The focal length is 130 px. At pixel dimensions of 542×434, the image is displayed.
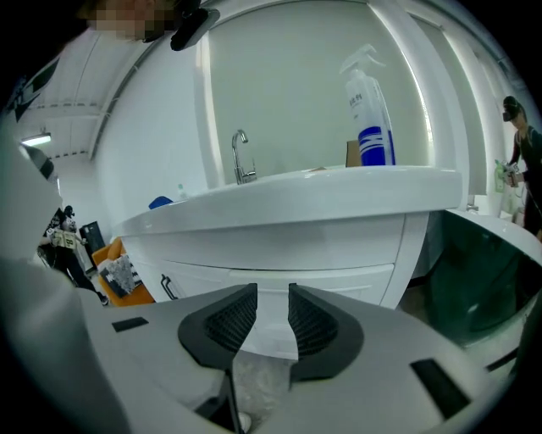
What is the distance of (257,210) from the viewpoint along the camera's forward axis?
134 mm

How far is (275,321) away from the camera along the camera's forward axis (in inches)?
9.21

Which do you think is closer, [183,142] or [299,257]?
[299,257]

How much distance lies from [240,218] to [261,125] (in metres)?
0.786

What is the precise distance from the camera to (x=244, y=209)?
0.451 ft

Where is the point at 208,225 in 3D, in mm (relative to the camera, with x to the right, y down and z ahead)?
(-83, 6, 158)

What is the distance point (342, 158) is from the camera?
63.2 centimetres

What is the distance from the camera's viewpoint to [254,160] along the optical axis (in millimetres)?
750

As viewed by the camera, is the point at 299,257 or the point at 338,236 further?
the point at 299,257

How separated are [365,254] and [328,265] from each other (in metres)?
0.059

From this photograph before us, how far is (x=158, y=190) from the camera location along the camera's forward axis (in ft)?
2.679

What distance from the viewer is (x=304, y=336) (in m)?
0.076

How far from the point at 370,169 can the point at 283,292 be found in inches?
8.42

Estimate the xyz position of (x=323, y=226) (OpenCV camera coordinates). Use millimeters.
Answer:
(71, 7, 162)

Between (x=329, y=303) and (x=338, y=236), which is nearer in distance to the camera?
(x=329, y=303)

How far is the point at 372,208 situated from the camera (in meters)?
0.105

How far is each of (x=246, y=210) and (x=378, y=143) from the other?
21.3 cm
